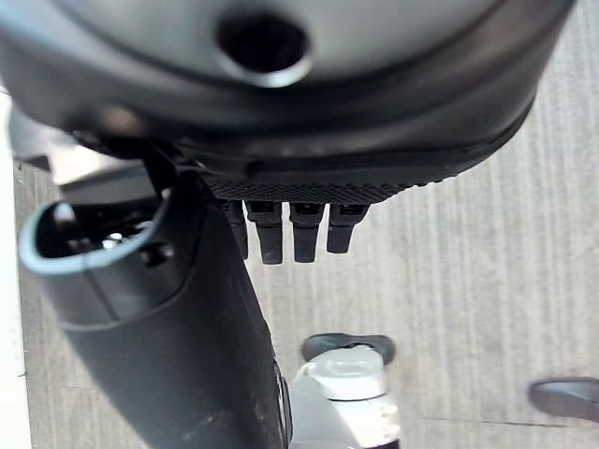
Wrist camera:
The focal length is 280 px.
(1) What is the depth value of pixel <542, 270>? Round it. Tell me briefly.
Solution: It's roughly 51 cm from the lens.
(2) what depth is pixel <512, 395> at
Round it. Tell me briefly.
Solution: Around 54 cm.
(3) Depth estimate for pixel <567, 429>, please. Round it. Tell me briefly.
Solution: 51 cm or so.
(4) Checking: how far is pixel <520, 351> from my camera right now? Round it. Tell me briefly.
Solution: It's 53 cm away.
(5) Need depth of pixel <31, 435> from the camera. Round it. Tell me briefly.
Solution: 75 cm.
(6) Less than 4 cm from the camera: is that where pixel <397, 189> is? (Y/N)
Solution: N
(7) Tell me how far into the scene pixel <533, 234> sits, measured from the camera. Round it. Tell me briefly.
Solution: Roughly 52 cm.
(8) How far is pixel <567, 429> located from pixel <512, 395>? Round it. Tell me briefly.
Solution: Roughly 11 cm in a straight line.
